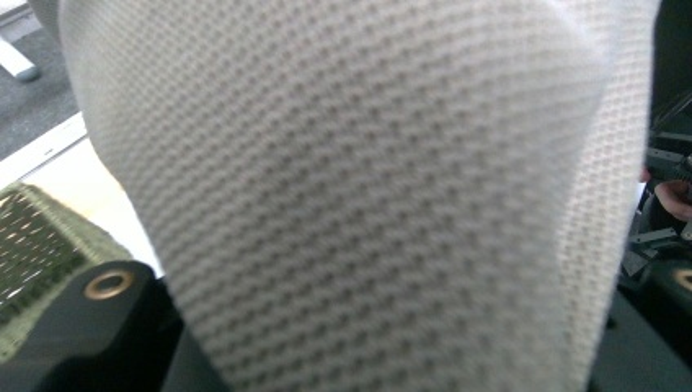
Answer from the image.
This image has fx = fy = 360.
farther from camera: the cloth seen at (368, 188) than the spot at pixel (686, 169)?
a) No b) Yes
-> a) No
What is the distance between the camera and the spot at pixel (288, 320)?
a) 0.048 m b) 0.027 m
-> a) 0.048 m
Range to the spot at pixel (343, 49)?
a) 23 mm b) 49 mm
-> b) 49 mm
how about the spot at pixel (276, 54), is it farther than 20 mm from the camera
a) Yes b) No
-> a) Yes
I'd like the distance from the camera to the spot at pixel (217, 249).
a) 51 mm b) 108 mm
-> a) 51 mm
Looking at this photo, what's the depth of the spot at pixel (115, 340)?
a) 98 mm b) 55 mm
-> b) 55 mm
